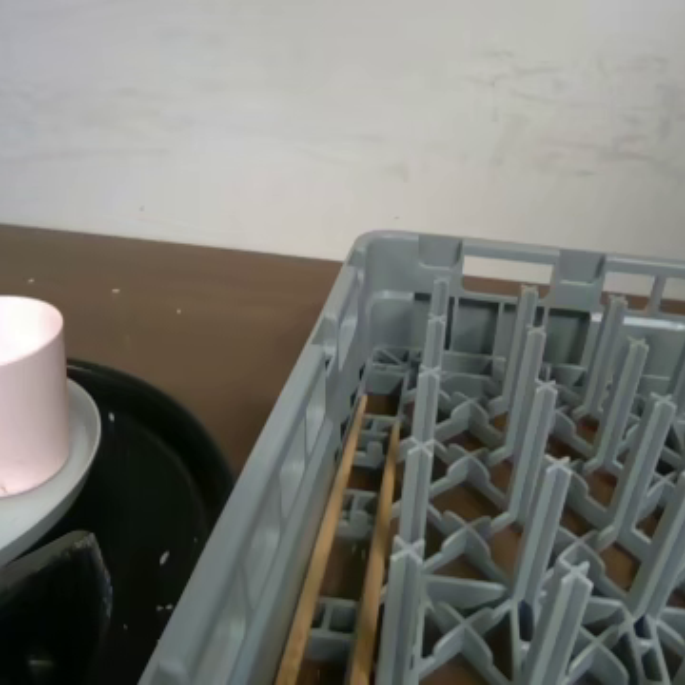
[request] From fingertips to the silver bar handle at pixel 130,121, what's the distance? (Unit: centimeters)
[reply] I can't tell, because I don't see any silver bar handle.
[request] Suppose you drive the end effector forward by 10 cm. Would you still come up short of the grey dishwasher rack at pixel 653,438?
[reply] Yes
